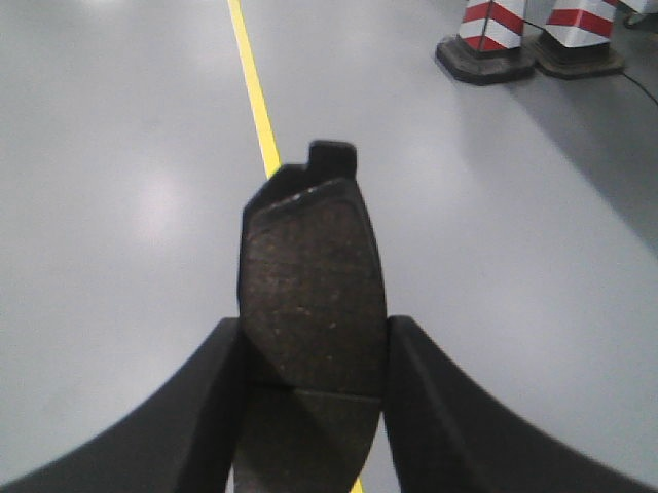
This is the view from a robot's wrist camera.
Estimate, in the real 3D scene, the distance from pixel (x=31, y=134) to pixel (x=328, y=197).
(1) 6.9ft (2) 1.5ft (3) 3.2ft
(1) 6.9ft
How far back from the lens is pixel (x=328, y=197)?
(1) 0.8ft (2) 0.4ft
(2) 0.4ft
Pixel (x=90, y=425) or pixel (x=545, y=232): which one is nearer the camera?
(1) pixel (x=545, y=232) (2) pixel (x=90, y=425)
(2) pixel (x=90, y=425)
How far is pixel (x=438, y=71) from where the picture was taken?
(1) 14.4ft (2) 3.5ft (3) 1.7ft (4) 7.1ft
(4) 7.1ft
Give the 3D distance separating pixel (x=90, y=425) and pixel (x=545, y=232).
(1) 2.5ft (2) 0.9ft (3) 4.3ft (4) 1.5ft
(3) 4.3ft
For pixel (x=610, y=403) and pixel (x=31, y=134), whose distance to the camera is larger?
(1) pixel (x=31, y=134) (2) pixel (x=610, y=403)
(1) pixel (x=31, y=134)
